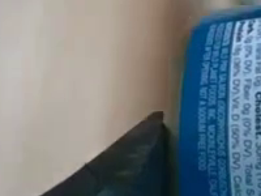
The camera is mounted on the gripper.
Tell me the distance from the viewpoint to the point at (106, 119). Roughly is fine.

It's roughly 10 inches from the lens.

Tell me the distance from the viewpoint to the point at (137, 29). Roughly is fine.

It's roughly 11 inches from the lens.

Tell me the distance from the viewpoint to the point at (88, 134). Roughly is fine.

It's roughly 10 inches from the lens.

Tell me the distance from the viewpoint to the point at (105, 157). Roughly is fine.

It's roughly 3 inches from the lens.

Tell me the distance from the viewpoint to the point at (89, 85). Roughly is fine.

It's roughly 10 inches from the lens.

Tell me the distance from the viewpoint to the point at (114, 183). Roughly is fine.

It's roughly 3 inches from the lens.

